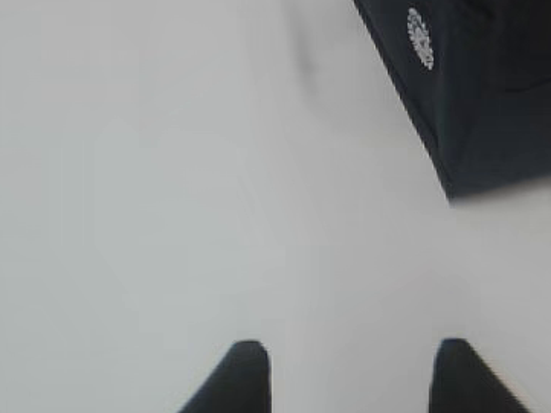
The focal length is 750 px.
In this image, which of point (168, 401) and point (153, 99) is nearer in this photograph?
point (168, 401)

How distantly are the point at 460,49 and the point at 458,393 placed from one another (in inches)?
10.86

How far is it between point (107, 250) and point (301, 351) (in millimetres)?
132

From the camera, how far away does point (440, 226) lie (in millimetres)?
411

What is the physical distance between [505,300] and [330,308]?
0.09 meters

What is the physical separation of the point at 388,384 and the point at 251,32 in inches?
10.96

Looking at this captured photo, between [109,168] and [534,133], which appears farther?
[109,168]

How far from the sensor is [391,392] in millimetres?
360

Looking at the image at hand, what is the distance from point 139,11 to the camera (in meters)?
0.56

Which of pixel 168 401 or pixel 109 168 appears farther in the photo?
pixel 109 168

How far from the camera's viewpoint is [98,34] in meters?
0.56

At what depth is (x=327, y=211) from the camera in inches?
16.92

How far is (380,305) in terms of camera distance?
388mm

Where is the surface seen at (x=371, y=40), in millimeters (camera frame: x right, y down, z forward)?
(65, -113, 506)

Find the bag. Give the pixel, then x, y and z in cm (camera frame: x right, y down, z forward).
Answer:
(518,8), at (10.4, -8.5, 31.5)

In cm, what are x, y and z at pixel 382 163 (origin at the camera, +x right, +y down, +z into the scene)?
(6.4, -2.6, 44.4)

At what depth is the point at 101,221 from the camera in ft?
1.48

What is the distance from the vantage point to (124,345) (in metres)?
0.40
